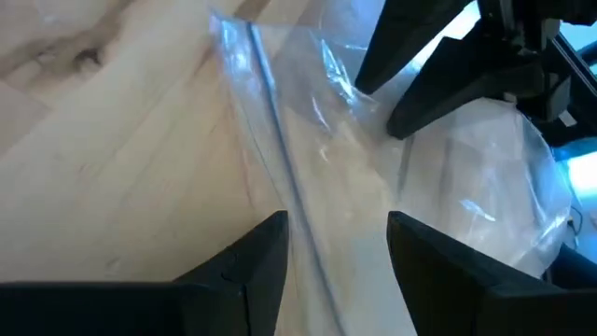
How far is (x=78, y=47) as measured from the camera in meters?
0.091

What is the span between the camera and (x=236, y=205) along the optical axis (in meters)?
0.103

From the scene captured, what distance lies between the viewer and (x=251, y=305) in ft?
0.204

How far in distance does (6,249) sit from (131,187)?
0.029 meters

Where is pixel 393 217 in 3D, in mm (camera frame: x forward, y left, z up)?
(98, -30, -15)

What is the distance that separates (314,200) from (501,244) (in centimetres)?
14.1

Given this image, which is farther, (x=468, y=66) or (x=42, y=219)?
(x=468, y=66)

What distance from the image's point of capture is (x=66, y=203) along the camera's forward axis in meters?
0.077

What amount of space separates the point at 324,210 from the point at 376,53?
7.7 cm

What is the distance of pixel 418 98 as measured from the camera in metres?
0.162

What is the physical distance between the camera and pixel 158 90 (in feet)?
0.329

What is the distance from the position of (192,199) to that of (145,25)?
64 mm

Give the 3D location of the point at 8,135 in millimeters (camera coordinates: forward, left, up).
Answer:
(75, 74, 9)

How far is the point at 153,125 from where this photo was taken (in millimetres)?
96

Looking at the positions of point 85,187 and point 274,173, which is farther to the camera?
point 274,173

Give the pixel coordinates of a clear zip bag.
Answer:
(308, 140)

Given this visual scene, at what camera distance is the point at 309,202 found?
4.72 inches

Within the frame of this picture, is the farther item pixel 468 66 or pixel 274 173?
pixel 468 66
